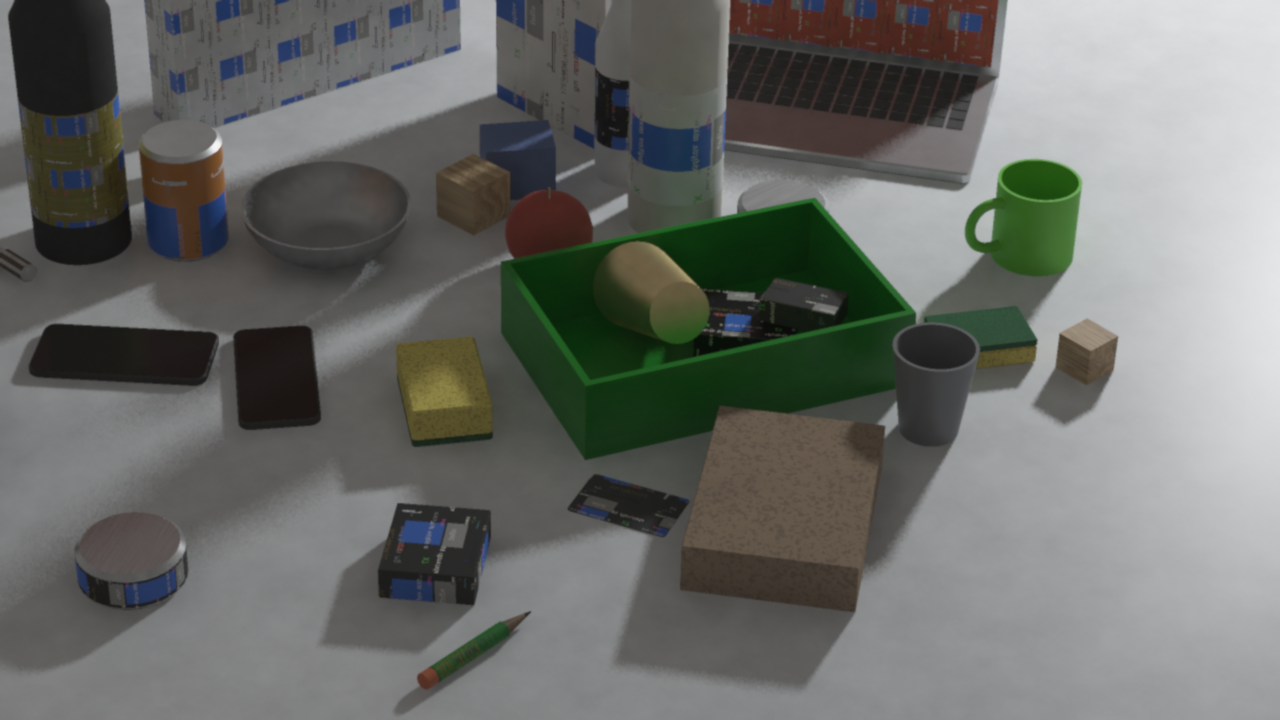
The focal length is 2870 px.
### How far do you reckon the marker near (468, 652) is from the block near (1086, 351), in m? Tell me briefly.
roughly 0.64 m

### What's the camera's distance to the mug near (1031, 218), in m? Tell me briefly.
Around 2.57 m.

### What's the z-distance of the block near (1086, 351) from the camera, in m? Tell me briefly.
2.45 m, roughly.

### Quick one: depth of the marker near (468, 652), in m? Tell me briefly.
Close to 2.14 m.

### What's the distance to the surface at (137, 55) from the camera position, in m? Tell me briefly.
About 2.92 m from the camera.

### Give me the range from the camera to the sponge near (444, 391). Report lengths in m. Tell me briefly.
About 2.38 m.

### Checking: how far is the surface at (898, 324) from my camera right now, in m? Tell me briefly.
I'd estimate 2.42 m.

